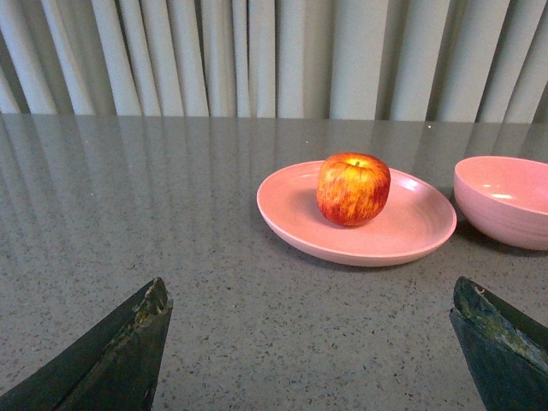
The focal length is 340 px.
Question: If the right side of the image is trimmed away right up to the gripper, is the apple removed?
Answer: yes

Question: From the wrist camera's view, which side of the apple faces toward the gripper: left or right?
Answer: left

